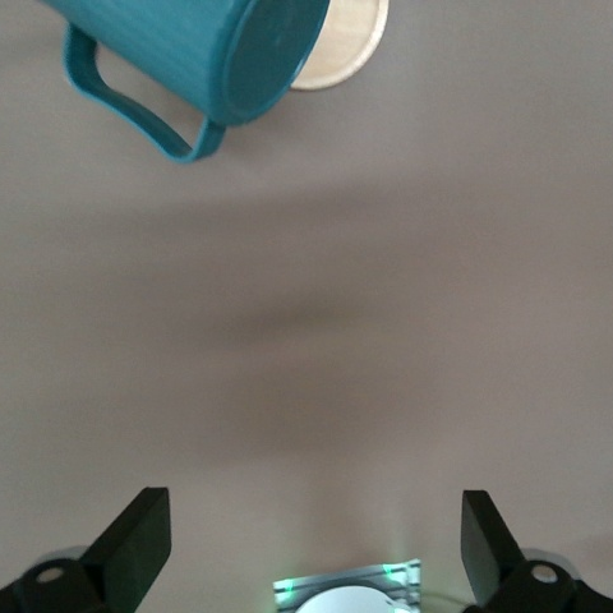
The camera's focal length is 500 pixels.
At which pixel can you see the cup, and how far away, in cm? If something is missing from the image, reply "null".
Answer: [193, 52], 20 cm
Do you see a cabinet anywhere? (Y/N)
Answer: N.
